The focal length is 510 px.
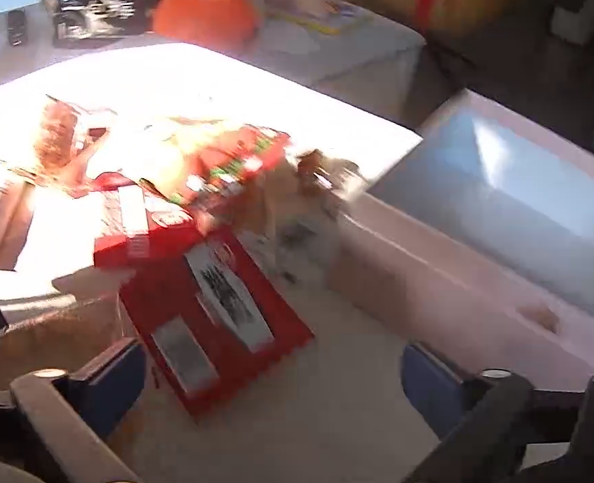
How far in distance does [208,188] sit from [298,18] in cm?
80.8

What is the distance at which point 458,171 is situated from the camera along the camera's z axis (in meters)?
0.404

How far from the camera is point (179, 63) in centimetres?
45.7

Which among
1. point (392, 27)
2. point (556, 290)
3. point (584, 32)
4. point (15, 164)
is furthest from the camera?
point (584, 32)

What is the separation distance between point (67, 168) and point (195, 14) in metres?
0.428

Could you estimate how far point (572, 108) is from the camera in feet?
6.910

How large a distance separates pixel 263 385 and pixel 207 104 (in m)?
0.262

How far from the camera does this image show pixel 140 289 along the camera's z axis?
22.0 centimetres

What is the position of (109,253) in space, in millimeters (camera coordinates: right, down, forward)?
(-100, 7, 260)

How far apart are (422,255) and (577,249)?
0.203 meters

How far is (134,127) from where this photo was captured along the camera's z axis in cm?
30.4

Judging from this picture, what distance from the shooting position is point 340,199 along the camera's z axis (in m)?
0.338

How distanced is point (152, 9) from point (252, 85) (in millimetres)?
393

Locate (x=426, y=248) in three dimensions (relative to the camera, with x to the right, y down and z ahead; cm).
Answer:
(6.1, 0.3, 23.5)

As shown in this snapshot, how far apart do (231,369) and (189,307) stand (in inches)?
1.32

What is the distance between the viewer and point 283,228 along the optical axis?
0.311 meters

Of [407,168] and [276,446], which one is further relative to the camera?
[407,168]

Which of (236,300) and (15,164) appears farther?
(15,164)

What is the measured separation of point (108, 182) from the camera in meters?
0.289

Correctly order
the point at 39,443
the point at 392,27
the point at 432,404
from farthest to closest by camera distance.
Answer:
the point at 392,27 → the point at 432,404 → the point at 39,443

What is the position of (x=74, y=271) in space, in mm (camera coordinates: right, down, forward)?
(-116, 16, 249)

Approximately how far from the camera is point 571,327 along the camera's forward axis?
0.210 meters

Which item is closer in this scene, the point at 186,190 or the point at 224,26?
the point at 186,190
